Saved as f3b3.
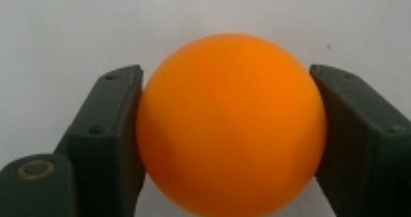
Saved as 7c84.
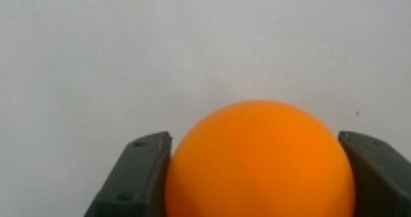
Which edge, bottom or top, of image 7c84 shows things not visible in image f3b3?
top

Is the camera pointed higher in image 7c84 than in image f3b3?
yes

